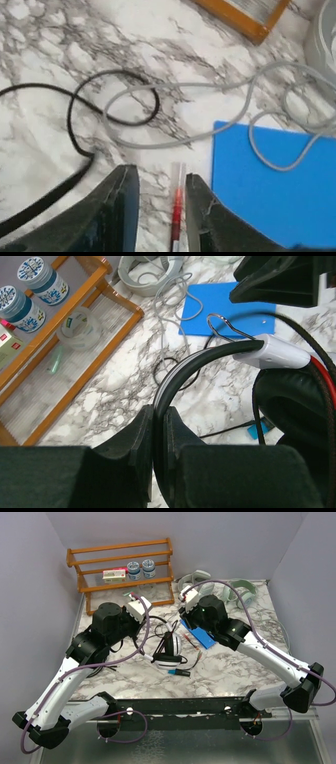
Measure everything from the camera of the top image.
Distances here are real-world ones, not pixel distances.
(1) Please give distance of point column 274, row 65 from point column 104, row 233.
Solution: approximately 43.7 cm
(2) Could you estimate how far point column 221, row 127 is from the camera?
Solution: approximately 45.4 cm
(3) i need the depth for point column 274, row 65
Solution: approximately 49.5 cm
